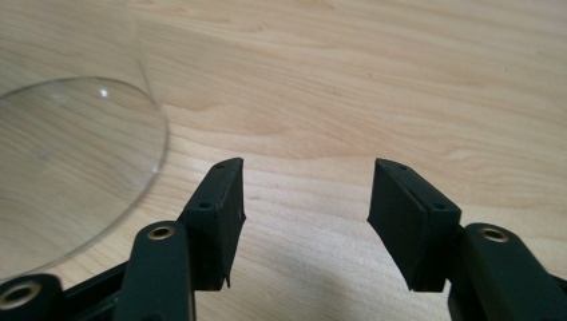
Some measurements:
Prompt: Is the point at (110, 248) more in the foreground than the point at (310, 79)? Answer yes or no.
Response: Yes

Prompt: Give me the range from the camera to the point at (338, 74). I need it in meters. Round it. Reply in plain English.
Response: The camera depth at the point at (338, 74) is 0.21 m.

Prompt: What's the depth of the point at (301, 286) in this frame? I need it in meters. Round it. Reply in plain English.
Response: The distance between the lens and the point at (301, 286) is 0.13 m.

